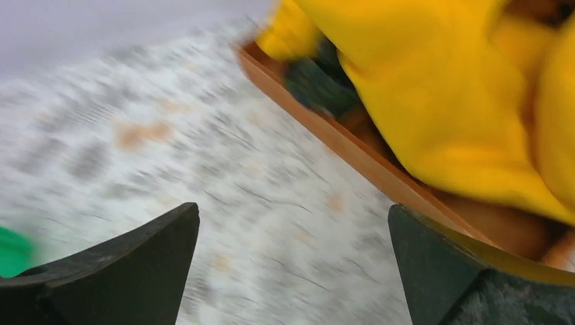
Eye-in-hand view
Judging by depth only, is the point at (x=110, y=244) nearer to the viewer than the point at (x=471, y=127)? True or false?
true
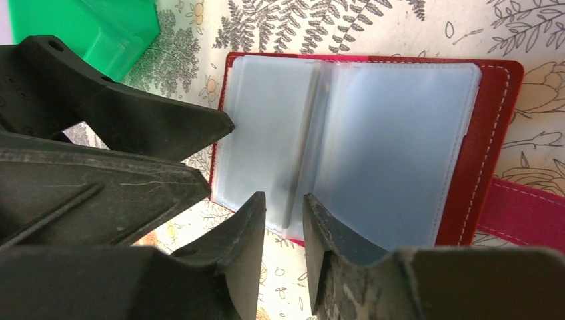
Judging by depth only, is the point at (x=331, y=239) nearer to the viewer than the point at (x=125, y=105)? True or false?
true
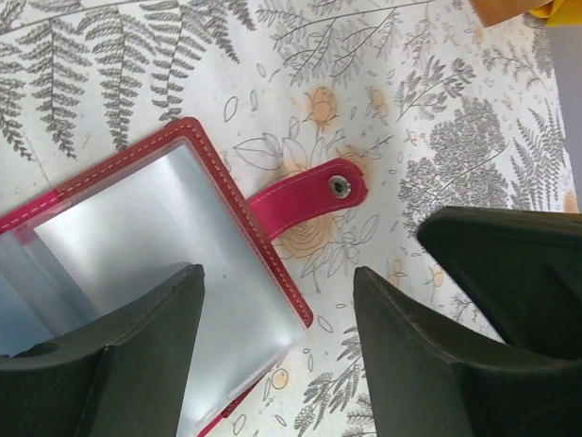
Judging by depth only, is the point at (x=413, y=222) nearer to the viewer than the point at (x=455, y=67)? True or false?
true
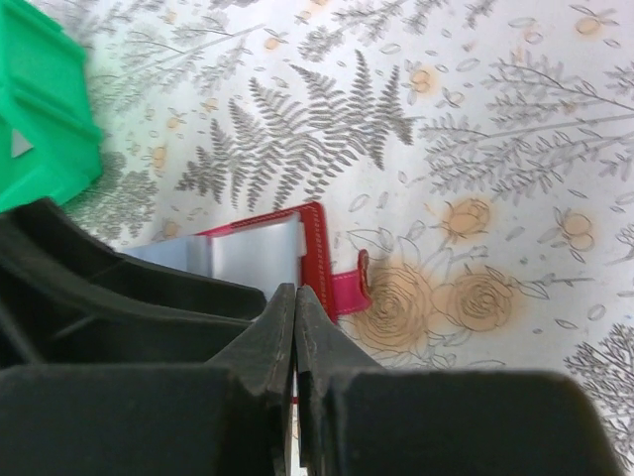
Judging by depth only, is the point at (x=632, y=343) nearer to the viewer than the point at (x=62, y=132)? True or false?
true
